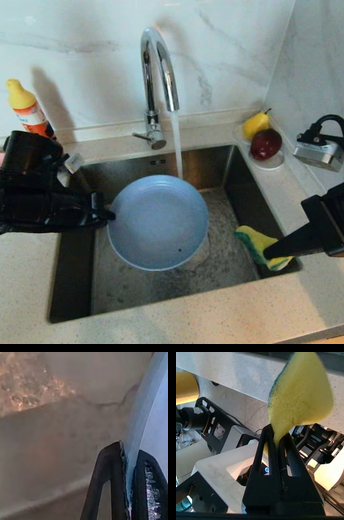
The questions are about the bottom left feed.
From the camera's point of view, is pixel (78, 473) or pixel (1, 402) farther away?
It would be pixel (78, 473).
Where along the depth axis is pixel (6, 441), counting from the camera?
Its depth is about 38.7 cm.
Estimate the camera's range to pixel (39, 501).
The camera is 41.8 cm from pixel (39, 501).
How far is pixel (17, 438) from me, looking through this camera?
39.3 cm, roughly.
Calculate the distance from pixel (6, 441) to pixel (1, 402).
It comes to 4.4 cm.
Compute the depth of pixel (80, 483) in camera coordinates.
It's roughly 43.4 cm from the lens.
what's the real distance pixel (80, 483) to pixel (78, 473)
Somewhere around 1.4 cm.
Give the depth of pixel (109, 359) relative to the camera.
Roughly 43.8 cm from the viewpoint.
